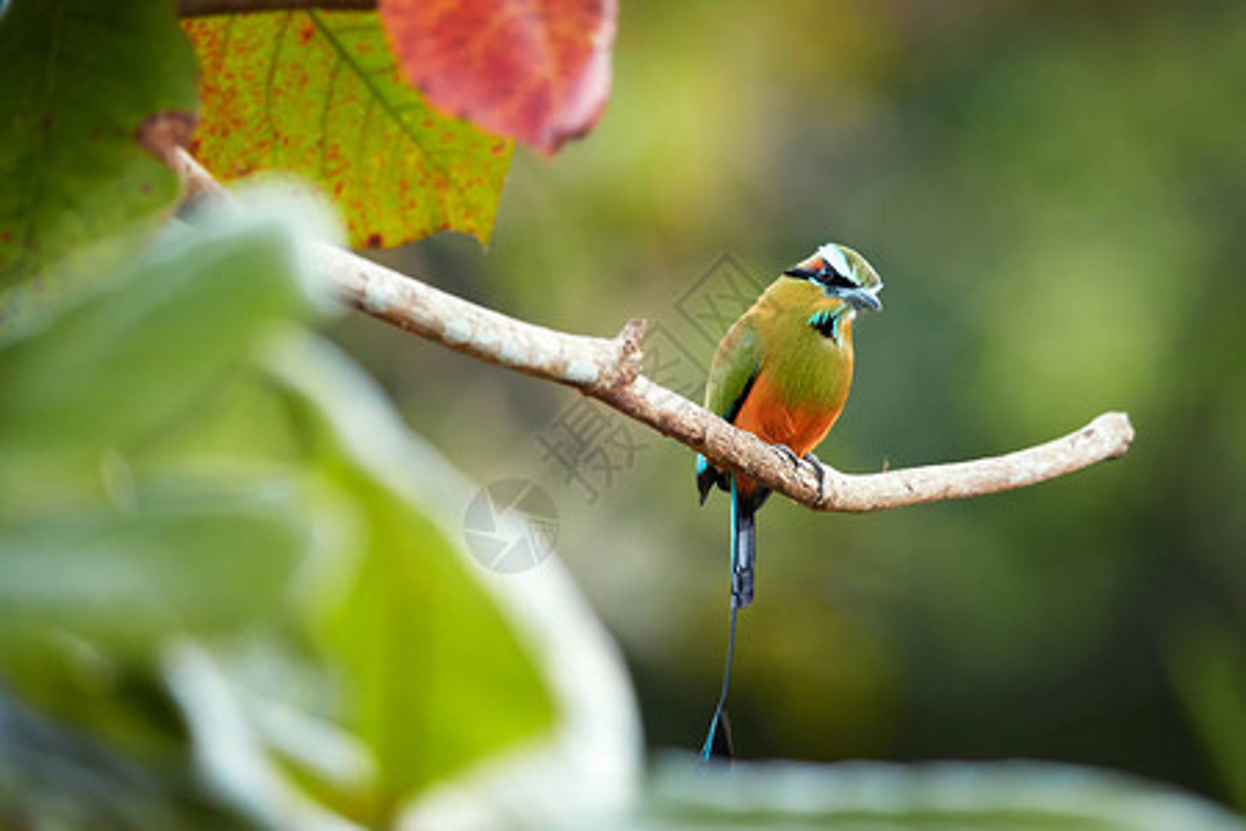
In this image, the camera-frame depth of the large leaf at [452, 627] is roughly 109 cm.
